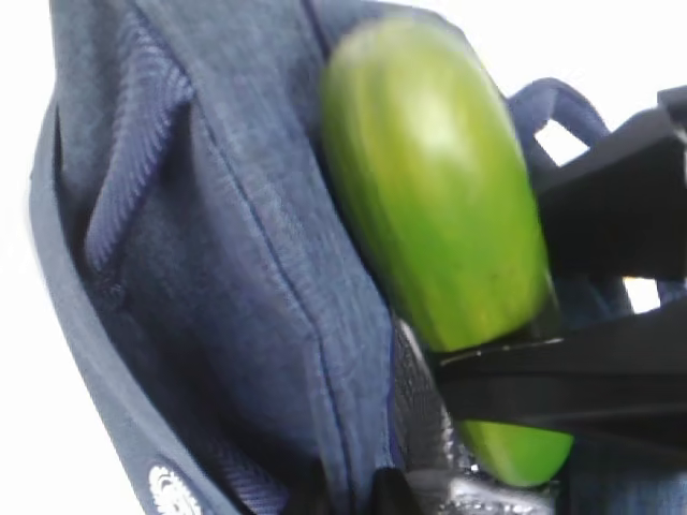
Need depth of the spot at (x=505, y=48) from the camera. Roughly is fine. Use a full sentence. The estimated depth of the spot at (x=505, y=48) from the camera is 16 inches.
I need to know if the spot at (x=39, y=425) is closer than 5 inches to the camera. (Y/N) N
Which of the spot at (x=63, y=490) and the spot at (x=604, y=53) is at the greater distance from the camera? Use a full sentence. Ranking the spot at (x=63, y=490) and the spot at (x=604, y=53) by depth, the farther comes out as the spot at (x=604, y=53).
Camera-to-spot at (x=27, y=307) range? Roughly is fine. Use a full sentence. The camera sees the spot at (x=27, y=307) at a depth of 10 inches.
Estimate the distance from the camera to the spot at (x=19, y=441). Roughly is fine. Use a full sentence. The camera is separated from the spot at (x=19, y=441) by 10 inches.
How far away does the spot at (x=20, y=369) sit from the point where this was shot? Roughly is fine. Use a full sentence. Along the camera's viewing axis, the spot at (x=20, y=369) is 10 inches out.
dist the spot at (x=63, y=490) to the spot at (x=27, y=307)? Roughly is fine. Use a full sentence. The distance separating the spot at (x=63, y=490) and the spot at (x=27, y=307) is roughly 4 inches.
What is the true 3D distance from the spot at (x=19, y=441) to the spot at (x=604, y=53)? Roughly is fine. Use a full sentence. The vector from the spot at (x=19, y=441) to the spot at (x=604, y=53) has a length of 19 inches.
